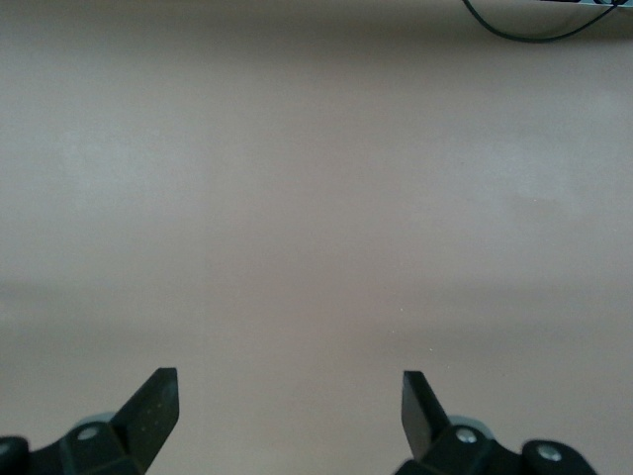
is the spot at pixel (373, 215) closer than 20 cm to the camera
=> no
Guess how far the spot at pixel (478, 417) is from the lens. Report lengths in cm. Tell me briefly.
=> Maybe 60.8 cm.
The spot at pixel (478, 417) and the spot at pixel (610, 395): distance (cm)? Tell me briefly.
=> Close to 21.9 cm.
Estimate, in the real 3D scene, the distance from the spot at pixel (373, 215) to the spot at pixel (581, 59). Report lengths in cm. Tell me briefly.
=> Roughly 38.4 cm.
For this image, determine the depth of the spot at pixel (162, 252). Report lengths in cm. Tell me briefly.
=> Roughly 56.8 cm from the viewpoint.
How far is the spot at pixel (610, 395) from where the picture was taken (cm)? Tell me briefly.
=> Close to 61.3 cm.
